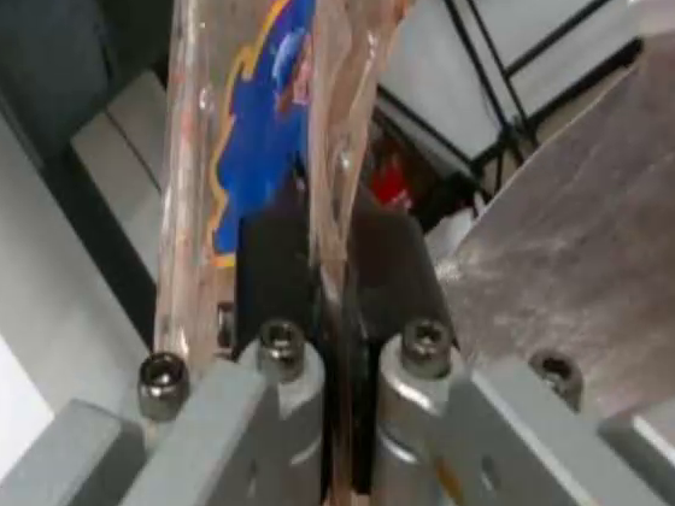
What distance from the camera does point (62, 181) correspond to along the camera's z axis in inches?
28.74

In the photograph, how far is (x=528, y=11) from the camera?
2662 millimetres

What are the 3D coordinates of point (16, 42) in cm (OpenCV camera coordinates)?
(-41.0, -20.0, 68.9)

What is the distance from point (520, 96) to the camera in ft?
9.076

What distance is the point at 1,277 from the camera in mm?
717

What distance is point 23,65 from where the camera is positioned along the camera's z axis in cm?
69.2

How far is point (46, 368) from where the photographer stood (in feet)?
2.434

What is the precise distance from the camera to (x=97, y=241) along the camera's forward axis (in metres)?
0.757

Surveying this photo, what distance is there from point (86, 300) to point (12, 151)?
19.7 cm

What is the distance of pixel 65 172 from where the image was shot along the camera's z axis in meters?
0.727

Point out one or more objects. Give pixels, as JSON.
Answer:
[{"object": "tray", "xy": [287, 65]}]

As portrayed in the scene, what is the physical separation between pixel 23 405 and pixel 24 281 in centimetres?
12.4

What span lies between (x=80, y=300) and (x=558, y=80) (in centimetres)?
244.9

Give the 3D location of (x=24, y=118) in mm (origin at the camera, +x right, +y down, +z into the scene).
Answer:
(-387, -124, 676)
